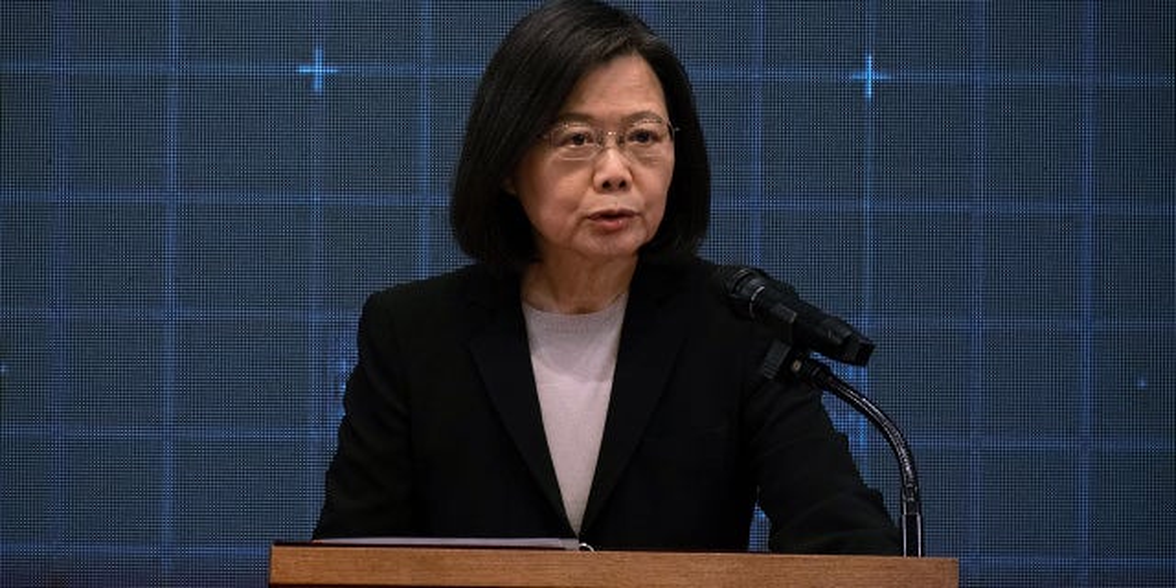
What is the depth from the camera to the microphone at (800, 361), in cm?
562.3
